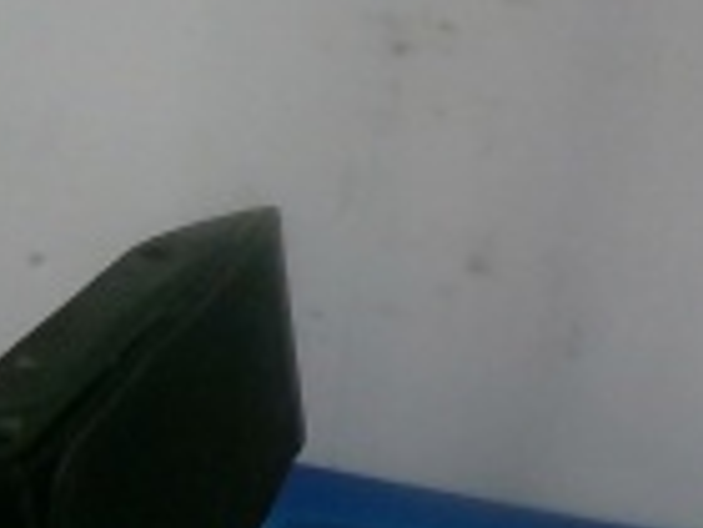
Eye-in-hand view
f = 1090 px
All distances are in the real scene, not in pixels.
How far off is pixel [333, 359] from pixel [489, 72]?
approximately 111 mm
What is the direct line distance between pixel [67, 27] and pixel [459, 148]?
approximately 138 mm
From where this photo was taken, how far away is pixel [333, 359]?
approximately 384 mm
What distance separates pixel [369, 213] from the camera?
approximately 372 mm
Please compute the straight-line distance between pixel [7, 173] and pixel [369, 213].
approximately 127 mm
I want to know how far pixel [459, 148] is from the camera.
approximately 359 mm
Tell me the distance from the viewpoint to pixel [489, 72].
approximately 351 mm
